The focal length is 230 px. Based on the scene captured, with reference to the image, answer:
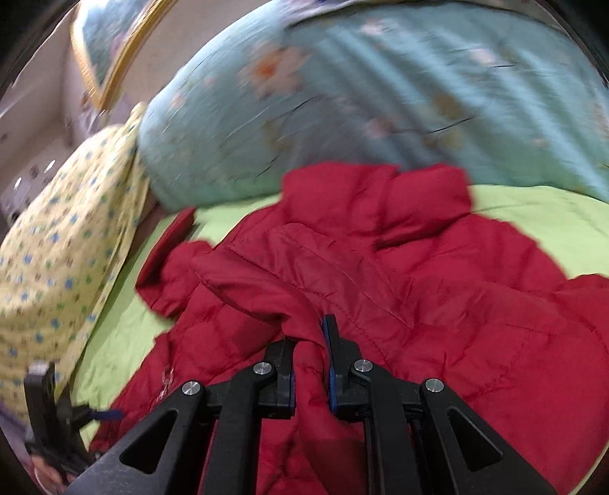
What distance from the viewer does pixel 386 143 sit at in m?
0.305

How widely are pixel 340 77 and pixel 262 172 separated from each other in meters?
0.233

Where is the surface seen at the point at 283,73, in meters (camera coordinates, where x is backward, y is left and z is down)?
(-0.270, 0.038, -0.282)

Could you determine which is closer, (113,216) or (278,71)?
(278,71)

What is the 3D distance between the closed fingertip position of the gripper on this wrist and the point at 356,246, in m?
0.151

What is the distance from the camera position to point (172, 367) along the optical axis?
0.820 ft

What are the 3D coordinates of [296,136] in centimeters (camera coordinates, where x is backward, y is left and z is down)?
(-34.6, 2.0, -20.2)

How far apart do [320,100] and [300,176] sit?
123 mm

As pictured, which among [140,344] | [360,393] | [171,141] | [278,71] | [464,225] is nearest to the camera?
[360,393]

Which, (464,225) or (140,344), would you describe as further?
(140,344)

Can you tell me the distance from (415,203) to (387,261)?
0.079m

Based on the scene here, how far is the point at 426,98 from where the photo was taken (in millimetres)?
230

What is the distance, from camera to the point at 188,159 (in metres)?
0.468

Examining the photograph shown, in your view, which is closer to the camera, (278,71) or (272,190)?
(278,71)

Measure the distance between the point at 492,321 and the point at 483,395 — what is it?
56 millimetres

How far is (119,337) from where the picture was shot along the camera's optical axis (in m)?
0.391

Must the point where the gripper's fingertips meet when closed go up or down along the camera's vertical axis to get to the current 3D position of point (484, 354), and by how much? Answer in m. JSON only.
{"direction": "down", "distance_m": 0.025}

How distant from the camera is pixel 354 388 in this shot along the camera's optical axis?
0.066 meters

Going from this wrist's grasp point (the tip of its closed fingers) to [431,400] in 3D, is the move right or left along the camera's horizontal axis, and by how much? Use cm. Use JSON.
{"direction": "right", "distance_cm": 3.6}

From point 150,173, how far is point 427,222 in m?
0.740

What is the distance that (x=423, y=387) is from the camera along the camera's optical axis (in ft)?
0.198

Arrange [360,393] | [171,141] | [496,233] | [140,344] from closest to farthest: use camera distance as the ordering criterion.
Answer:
[360,393] < [496,233] < [140,344] < [171,141]

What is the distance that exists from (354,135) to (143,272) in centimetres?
45.8

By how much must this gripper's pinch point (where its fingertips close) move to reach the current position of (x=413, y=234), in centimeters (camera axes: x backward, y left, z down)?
(-11.1, -11.4, -6.5)

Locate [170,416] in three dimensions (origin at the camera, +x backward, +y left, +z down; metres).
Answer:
(-0.048, 0.040, 0.045)

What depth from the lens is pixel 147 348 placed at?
33.4cm

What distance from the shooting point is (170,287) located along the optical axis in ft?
1.137
